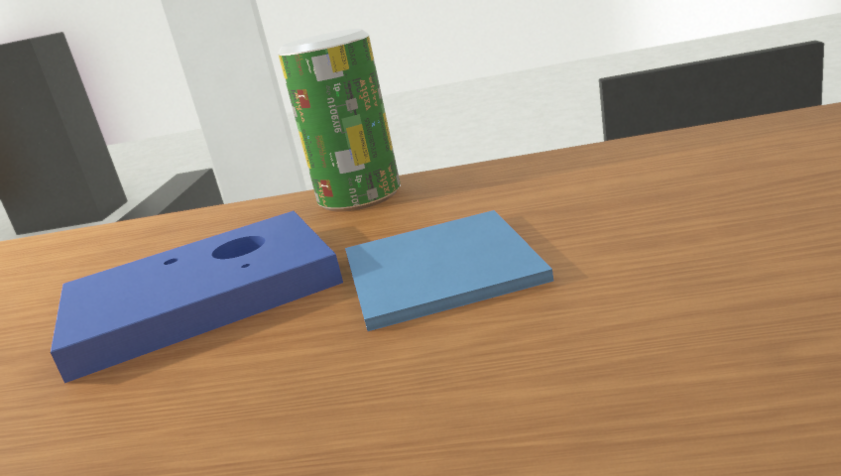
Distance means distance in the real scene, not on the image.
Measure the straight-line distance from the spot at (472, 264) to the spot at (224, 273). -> About 6 inches.
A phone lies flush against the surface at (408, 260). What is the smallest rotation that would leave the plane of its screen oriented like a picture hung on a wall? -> About 90°.
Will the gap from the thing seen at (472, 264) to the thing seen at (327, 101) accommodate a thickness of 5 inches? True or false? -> False.
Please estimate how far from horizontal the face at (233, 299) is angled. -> About 90°.
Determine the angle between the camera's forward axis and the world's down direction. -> About 68°.
